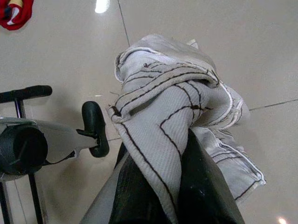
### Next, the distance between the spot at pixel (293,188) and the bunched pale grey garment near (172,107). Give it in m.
0.705 meters.

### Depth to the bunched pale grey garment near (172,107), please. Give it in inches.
2.6 inches.

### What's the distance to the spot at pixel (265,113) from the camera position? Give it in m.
0.565 meters.

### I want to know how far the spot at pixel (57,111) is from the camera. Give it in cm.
64.3 centimeters.

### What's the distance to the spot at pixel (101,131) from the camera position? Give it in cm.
62.1 centimeters.

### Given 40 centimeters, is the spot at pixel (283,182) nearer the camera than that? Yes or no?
No.

